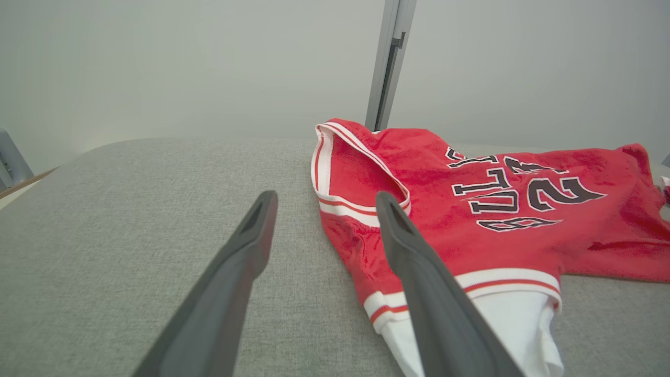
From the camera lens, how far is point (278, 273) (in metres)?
0.193

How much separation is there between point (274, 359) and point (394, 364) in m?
0.072

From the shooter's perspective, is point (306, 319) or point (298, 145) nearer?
point (306, 319)

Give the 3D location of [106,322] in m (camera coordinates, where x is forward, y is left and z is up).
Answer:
(0.157, 0.146, -0.091)

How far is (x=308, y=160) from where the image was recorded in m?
0.333

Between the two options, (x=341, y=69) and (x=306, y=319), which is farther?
(x=341, y=69)

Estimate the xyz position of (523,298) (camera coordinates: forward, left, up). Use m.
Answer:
(0.160, -0.122, -0.076)

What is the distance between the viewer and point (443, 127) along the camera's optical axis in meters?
0.717

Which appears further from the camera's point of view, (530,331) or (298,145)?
(298,145)

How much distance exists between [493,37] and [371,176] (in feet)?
1.868

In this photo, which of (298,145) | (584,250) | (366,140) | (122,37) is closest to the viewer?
(584,250)

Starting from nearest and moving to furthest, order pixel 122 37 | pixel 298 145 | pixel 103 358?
pixel 103 358, pixel 298 145, pixel 122 37

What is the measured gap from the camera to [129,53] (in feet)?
1.841

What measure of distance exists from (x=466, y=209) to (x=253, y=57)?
1.837 feet

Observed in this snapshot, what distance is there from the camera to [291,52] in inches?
23.05

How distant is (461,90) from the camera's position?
66.1 centimetres

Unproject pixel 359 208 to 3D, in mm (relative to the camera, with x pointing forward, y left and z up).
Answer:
(208, -21, -23)

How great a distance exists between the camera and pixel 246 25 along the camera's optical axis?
0.550 m

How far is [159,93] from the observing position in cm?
61.8

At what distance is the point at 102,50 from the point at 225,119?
0.981ft

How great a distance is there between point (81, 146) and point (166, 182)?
0.654 m

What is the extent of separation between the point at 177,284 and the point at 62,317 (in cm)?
7.3

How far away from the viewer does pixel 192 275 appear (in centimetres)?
18.7
